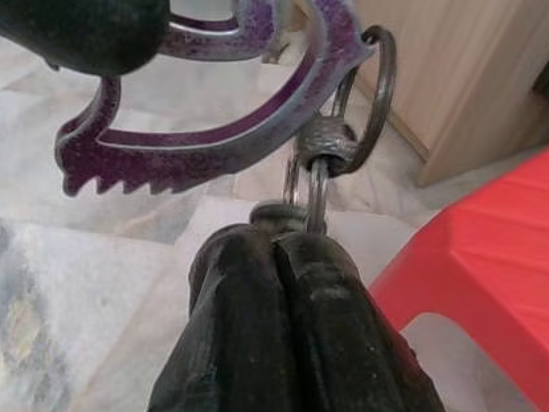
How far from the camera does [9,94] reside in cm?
114.8

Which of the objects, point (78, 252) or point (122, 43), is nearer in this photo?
point (122, 43)

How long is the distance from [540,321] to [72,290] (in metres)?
0.703

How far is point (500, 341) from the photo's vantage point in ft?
1.489

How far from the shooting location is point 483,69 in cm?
88.0

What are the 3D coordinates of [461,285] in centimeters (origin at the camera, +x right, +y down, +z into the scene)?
(16.5, 7.0, 47.3)

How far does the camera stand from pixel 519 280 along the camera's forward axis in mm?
459

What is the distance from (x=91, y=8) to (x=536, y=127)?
121.2 cm

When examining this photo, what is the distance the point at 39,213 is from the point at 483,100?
82.2 cm

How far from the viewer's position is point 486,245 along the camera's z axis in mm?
478

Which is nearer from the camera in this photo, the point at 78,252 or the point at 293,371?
the point at 293,371

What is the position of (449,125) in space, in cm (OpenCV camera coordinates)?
(31.4, -14.6, 97.6)

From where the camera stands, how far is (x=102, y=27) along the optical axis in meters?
0.071

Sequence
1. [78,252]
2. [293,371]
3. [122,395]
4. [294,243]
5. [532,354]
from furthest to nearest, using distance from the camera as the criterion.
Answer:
1. [78,252]
2. [122,395]
3. [532,354]
4. [294,243]
5. [293,371]

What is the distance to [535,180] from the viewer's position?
0.540 meters

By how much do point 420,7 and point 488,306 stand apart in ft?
2.194

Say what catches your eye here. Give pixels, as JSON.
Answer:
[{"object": "purple carabiner", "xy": [221, 129]}]

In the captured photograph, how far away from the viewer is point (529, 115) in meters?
1.071
